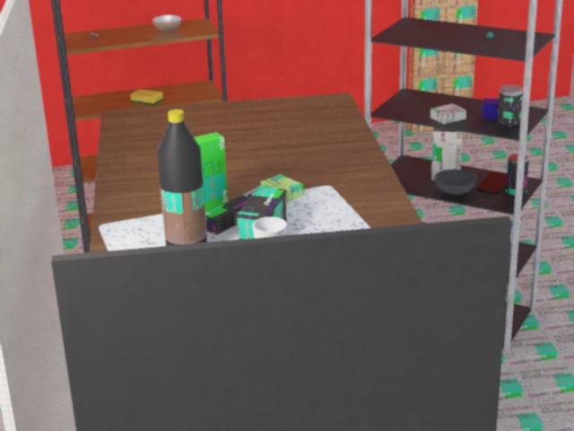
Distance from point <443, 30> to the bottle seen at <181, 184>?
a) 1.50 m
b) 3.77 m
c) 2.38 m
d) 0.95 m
a
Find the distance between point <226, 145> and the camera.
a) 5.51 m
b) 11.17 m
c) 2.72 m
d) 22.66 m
c
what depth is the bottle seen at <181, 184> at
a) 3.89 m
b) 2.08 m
b
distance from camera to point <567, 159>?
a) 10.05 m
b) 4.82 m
b
